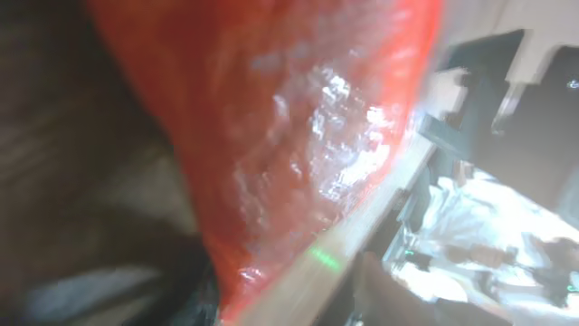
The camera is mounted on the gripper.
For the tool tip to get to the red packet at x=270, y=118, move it 0 inches to the left, 2 inches up and 0 inches back.
